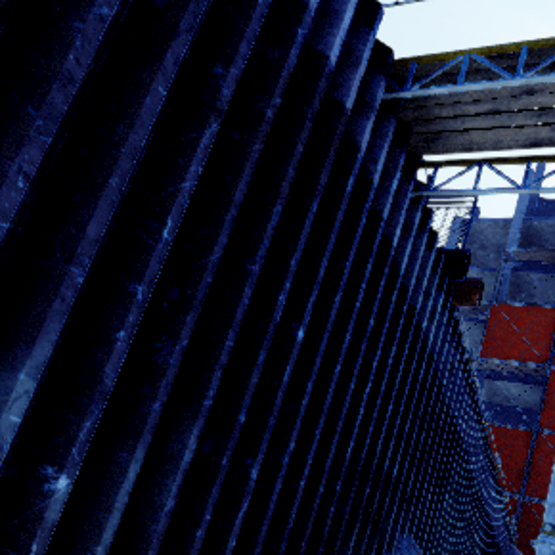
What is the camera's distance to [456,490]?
12.7m

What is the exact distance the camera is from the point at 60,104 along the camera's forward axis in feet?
9.96

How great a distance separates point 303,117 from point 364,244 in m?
1.95

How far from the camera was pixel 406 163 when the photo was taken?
7.95m

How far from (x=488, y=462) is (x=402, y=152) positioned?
452 inches

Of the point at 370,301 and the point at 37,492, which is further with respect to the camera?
the point at 370,301

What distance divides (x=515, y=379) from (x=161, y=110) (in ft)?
128

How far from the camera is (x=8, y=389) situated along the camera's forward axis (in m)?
2.75

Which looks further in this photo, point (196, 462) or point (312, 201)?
point (312, 201)

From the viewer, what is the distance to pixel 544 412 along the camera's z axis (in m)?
34.9

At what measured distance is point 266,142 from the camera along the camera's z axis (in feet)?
16.6

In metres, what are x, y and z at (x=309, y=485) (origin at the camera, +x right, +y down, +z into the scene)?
(0.33, 2.14, 6.03)

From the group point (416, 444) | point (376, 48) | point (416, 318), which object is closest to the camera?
point (376, 48)

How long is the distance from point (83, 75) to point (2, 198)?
2.63ft

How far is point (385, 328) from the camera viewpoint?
7.51 meters

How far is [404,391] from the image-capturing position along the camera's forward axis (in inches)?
334

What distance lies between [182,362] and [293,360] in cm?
144

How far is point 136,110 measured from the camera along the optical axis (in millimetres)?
3533

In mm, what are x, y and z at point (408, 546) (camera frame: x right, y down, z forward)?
(2094, 4273, 9219)

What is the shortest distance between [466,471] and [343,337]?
28.2ft

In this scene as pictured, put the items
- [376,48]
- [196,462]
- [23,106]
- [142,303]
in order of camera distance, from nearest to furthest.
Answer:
1. [23,106]
2. [142,303]
3. [196,462]
4. [376,48]

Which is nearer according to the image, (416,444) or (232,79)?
(232,79)

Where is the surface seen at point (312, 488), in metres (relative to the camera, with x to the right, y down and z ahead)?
(0.37, 2.18, 6.03)
